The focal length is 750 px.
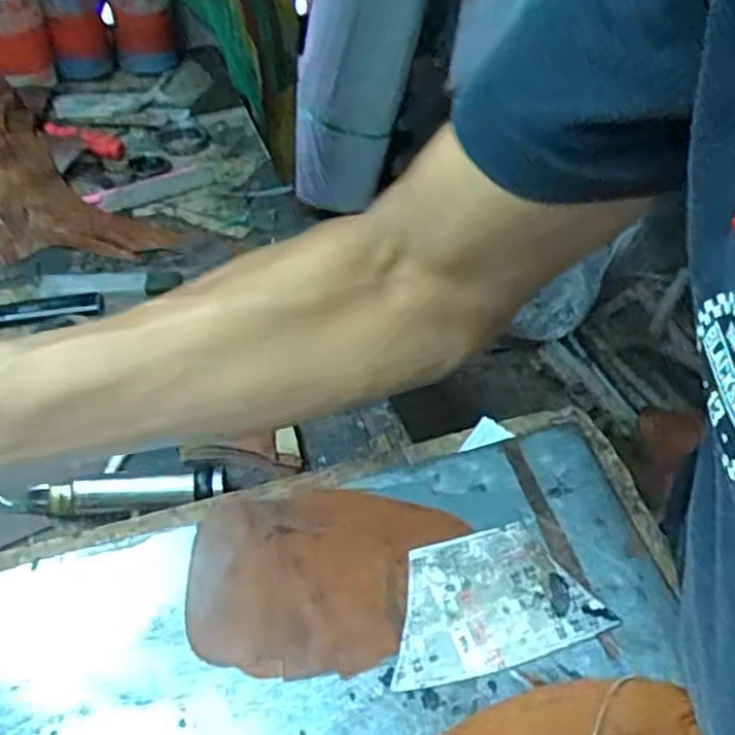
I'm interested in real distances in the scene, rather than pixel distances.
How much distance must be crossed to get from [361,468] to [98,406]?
202 mm

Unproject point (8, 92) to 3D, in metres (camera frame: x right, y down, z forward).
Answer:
(-0.378, -0.291, 0.792)

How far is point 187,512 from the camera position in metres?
0.449

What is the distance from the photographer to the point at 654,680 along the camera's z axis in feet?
1.244

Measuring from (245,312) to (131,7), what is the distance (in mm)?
718

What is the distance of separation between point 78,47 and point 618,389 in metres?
1.285

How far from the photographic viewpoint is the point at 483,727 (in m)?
0.366

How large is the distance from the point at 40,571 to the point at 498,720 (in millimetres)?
257

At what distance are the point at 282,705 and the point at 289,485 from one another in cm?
12.8

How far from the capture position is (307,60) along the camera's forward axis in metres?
1.894

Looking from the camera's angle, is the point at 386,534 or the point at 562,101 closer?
the point at 562,101

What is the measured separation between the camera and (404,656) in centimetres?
38.8

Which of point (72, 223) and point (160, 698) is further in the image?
point (72, 223)

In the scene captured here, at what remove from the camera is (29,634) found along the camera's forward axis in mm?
396

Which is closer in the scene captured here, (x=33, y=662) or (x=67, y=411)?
(x=67, y=411)

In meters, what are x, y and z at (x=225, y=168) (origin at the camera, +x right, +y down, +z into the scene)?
(-0.150, -0.211, 0.792)

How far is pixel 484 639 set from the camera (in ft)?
1.290

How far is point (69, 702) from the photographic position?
1.234ft

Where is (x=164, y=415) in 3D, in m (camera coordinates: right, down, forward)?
(-0.084, 0.020, 0.313)

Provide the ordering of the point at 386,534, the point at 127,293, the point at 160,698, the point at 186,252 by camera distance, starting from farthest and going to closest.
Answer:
1. the point at 186,252
2. the point at 127,293
3. the point at 386,534
4. the point at 160,698

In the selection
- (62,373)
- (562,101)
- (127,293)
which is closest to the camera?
(562,101)

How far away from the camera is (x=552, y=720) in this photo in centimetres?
36.6

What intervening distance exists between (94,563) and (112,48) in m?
0.695
